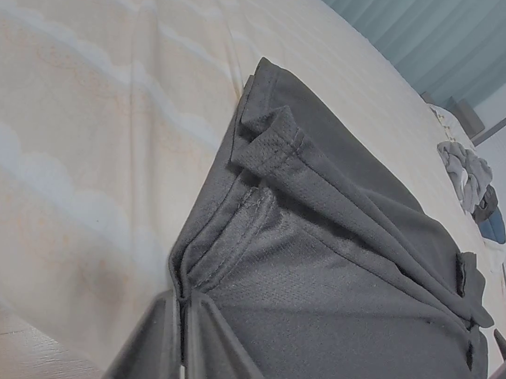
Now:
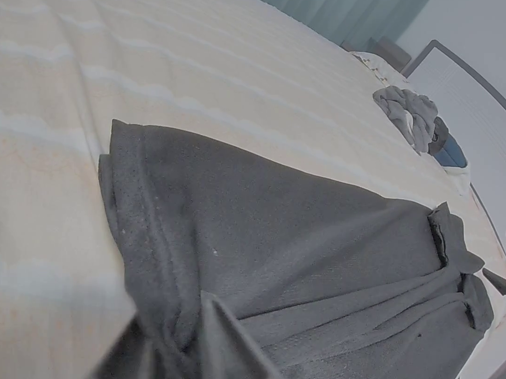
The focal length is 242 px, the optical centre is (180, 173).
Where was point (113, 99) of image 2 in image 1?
[248, 55]
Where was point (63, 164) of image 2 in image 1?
[219, 76]
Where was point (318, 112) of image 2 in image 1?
[385, 130]
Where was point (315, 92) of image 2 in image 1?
[387, 116]
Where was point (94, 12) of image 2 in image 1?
out of view
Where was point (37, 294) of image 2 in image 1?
[201, 132]
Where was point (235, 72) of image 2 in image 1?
[328, 74]
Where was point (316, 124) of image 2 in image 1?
[382, 136]
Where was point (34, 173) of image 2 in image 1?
[201, 73]
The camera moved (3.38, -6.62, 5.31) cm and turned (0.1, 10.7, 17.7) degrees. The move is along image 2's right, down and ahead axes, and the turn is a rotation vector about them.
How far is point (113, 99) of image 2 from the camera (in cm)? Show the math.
In image 1: (248, 55)
Lens distortion: too large to triangulate
Depth by eye ≈ 15.8 cm
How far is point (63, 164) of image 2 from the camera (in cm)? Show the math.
In image 1: (219, 76)
Lens distortion: too large to triangulate
Depth by eye ≈ 11.6 cm
